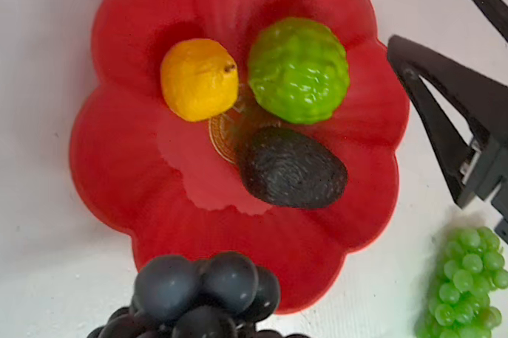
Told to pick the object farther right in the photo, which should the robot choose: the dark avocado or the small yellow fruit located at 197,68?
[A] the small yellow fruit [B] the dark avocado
B
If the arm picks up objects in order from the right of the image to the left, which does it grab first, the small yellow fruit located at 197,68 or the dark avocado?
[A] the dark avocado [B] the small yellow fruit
A
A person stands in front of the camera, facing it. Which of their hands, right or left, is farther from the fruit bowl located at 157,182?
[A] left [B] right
A
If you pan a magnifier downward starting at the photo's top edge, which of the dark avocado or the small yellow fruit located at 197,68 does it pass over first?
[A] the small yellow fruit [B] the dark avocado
A
